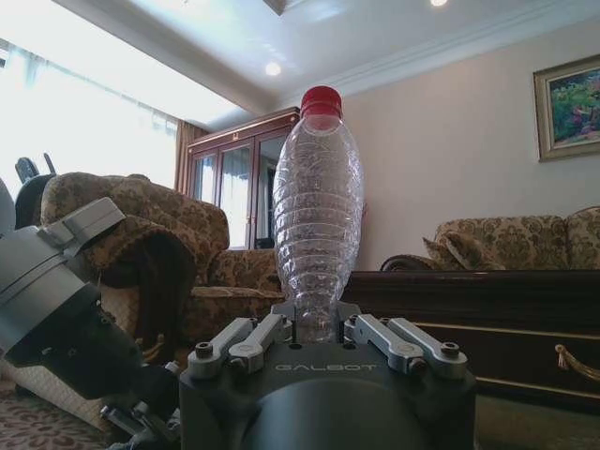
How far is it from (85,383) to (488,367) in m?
0.664

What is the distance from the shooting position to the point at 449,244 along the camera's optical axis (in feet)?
6.487

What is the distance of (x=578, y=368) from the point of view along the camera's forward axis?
0.588 meters

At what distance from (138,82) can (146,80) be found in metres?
0.125

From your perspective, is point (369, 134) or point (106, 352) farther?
point (369, 134)

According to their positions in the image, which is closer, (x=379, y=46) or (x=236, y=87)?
(x=379, y=46)

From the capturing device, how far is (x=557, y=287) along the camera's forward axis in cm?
60.7

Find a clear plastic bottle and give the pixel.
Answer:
(318, 211)

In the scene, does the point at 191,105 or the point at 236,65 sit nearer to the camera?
the point at 236,65

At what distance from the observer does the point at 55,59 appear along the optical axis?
307.6 cm

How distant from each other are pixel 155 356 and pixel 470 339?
884 mm

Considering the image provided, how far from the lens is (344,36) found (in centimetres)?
302.3

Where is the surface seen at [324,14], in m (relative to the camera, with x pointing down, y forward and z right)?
(-1.640, 2.788, 0.223)

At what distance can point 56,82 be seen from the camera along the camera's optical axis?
10.386 feet

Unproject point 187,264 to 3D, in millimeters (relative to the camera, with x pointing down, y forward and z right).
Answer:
(120, 1201, -353)

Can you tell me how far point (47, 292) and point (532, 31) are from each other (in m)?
3.382

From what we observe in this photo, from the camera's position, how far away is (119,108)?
12.025 ft

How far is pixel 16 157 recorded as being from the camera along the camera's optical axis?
114.47 inches
